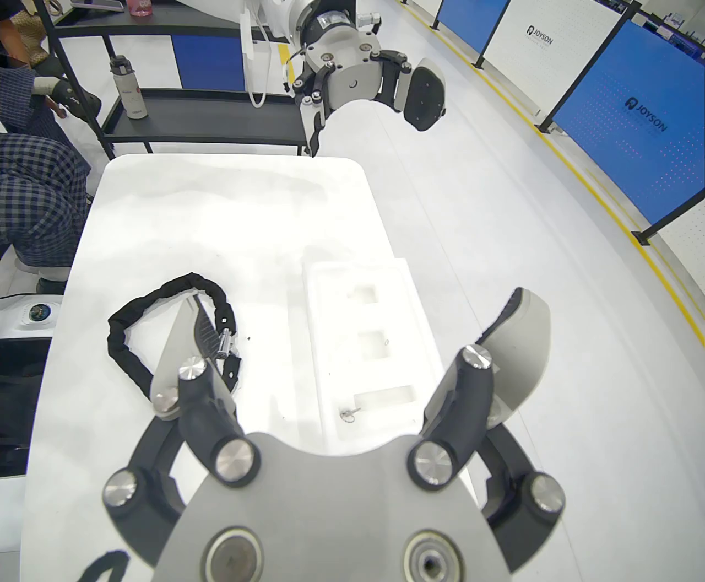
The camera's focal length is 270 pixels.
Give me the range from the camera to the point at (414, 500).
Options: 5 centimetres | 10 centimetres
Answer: 5 centimetres
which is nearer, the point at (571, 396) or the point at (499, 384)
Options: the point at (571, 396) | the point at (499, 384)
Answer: the point at (499, 384)
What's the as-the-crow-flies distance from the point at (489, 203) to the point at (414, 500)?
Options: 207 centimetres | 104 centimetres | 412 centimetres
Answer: 207 centimetres
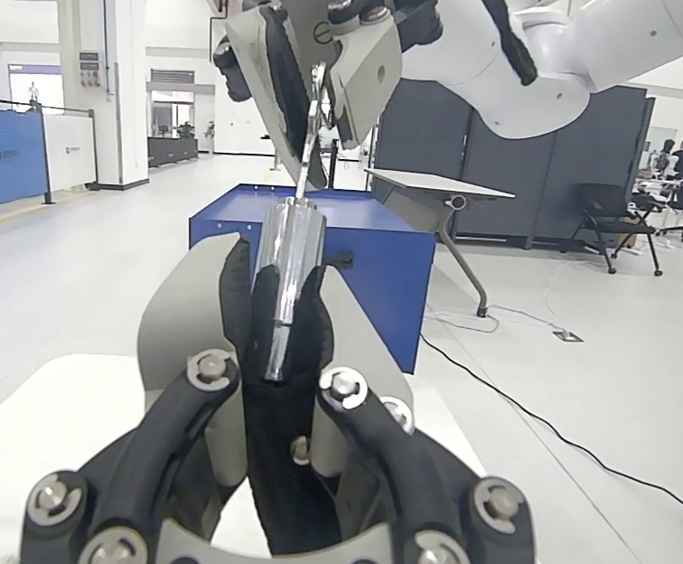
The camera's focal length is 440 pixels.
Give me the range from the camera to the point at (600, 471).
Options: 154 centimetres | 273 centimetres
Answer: 154 centimetres
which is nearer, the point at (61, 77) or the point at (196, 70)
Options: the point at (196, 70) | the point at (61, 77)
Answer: the point at (61, 77)
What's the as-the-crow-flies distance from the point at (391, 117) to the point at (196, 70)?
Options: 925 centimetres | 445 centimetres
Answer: 445 centimetres
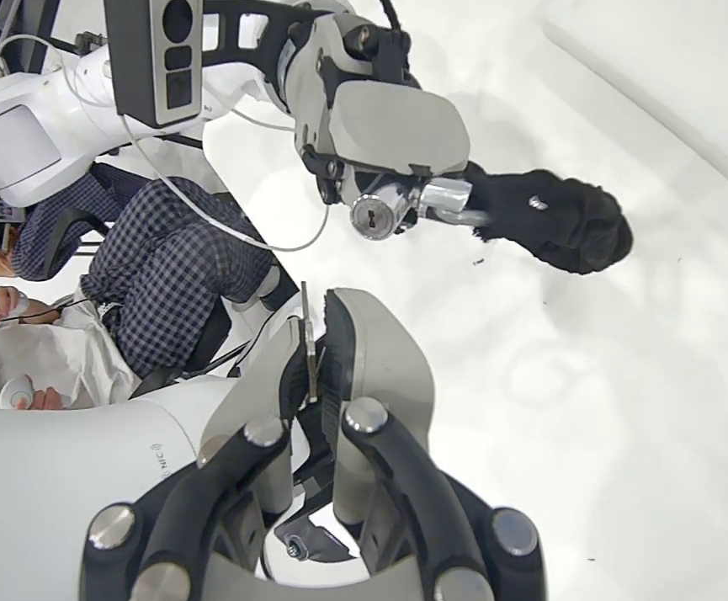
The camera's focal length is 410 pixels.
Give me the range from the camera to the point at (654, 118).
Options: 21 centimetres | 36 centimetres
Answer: 36 centimetres
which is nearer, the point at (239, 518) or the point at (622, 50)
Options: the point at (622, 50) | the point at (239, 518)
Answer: the point at (239, 518)
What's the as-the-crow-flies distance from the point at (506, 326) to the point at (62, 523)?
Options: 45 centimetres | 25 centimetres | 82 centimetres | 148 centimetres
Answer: 45 centimetres
